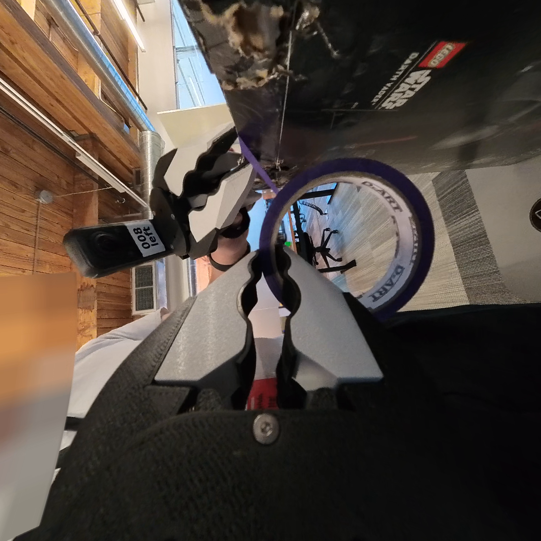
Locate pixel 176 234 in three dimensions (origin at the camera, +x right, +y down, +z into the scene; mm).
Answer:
(-95, -37, 229)

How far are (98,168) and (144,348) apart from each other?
2.92 metres

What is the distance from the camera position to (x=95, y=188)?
3129 mm

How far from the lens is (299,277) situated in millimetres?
105

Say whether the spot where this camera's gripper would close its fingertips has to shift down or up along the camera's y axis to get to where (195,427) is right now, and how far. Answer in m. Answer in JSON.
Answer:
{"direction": "down", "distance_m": 0.048}

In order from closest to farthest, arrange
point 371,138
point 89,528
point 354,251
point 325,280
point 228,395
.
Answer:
point 89,528 < point 228,395 < point 325,280 < point 371,138 < point 354,251

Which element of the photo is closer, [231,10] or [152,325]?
[231,10]

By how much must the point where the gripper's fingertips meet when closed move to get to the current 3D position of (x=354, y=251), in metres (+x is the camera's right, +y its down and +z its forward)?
(0.948, -0.202, 2.410)

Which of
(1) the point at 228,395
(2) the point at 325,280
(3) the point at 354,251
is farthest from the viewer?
(3) the point at 354,251

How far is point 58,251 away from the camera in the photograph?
2.74 m

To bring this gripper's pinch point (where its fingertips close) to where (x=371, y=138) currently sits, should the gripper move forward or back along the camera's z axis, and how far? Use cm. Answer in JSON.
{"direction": "back", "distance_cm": 2.9}

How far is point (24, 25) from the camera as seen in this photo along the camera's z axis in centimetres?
209.9

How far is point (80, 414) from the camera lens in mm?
281

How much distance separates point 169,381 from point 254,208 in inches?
173.91

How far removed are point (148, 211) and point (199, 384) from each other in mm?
3811

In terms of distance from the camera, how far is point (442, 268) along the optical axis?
1257mm

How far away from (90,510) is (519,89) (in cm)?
18.5

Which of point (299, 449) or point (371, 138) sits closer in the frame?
point (299, 449)

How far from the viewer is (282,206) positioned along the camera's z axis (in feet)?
0.41

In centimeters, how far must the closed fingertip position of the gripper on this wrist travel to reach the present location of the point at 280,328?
385.4

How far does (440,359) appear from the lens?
25.1cm

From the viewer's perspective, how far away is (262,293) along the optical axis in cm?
391.1

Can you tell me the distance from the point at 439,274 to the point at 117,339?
1.52 m

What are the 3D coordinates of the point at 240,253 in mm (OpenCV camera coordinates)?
(-38, -21, 287)

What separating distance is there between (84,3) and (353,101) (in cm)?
644.3

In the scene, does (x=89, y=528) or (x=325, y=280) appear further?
(x=325, y=280)

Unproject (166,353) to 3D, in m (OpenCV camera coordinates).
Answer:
(-0.033, 0.026, 0.071)
